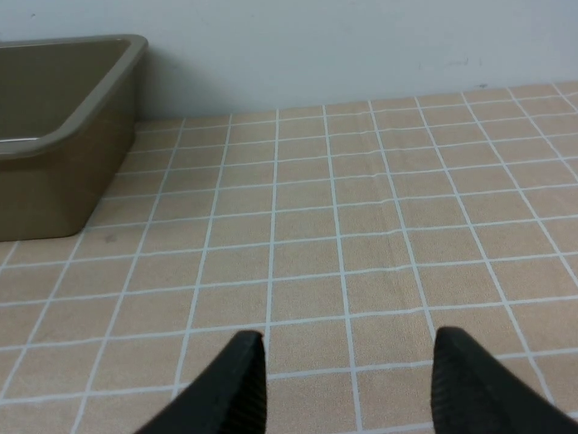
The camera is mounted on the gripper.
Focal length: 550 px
[request] Next: the spot at pixel <418, 389> or the spot at pixel <382, 185>, which is closer to the camera?
[reply] the spot at pixel <418, 389>
[request] Estimate how far from the lens the spot at pixel <291, 146> is.
[reply] 20.3 in
[request] From the spot at pixel <356, 46>, how far is the spot at pixel <418, 389>?
[reply] 14.8 in
[request] Tell me whether the spot at pixel <400, 233> is closer to the camera than the spot at pixel <356, 46>.
[reply] yes
[request] Compare the spot at pixel <343, 244> with the spot at pixel <111, 62>: which one is closer to the camera?
[reply] the spot at pixel <343, 244>
